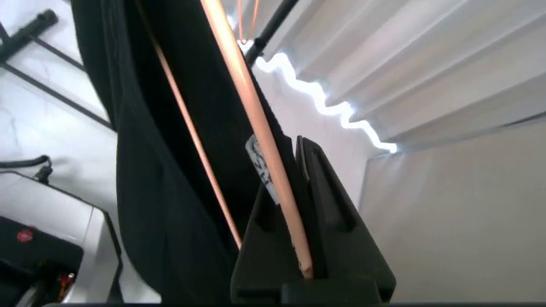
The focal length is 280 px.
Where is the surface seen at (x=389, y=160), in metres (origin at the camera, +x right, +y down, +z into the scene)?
(0.640, 0.044, 1.498)

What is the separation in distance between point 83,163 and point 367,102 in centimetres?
125.6

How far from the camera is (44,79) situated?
3.279 feet

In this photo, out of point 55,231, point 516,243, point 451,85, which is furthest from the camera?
point 451,85

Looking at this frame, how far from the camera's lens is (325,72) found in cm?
134.3

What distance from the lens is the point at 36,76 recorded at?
991mm

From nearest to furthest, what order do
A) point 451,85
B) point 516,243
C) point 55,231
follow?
1. point 55,231
2. point 516,243
3. point 451,85

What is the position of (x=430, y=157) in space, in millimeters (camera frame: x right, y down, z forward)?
(750, 23, 1301)

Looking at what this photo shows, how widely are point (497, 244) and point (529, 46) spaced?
0.65 meters

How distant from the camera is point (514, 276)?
2.787ft

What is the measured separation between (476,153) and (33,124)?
1.68 meters

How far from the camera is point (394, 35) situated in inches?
40.92

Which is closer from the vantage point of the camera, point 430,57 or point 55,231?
point 55,231

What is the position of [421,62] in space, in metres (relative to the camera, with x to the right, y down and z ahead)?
(0.588, -0.350, 1.077)

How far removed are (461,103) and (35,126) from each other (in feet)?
5.30

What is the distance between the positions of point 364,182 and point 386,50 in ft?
2.34

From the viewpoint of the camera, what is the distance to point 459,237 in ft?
3.37

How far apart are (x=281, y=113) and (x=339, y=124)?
36.2 centimetres

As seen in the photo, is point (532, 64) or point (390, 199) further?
point (390, 199)

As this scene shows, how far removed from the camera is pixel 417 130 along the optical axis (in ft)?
4.48

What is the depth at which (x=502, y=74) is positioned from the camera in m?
0.97

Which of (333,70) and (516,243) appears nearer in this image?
(516,243)

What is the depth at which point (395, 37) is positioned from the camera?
1.04 meters
